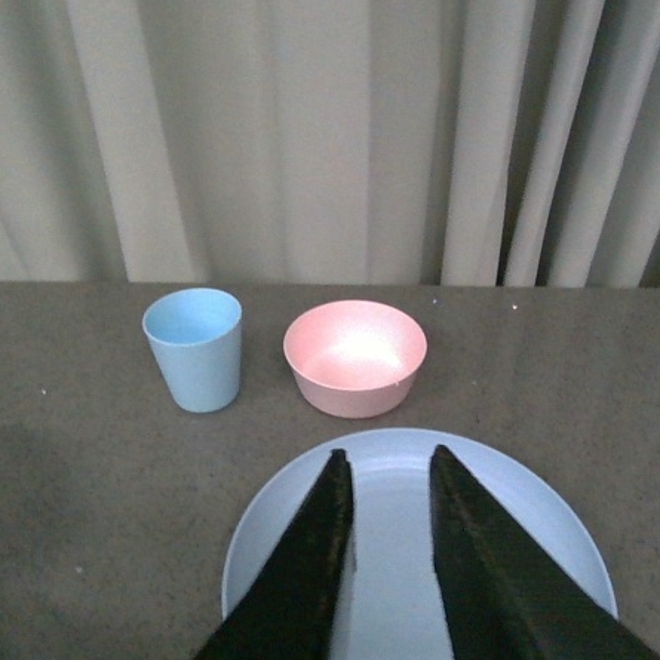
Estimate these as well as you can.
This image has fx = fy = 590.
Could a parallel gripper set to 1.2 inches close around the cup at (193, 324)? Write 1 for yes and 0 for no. 0
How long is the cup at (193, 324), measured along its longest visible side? approximately 4.0 inches
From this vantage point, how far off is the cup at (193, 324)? approximately 19.5 inches
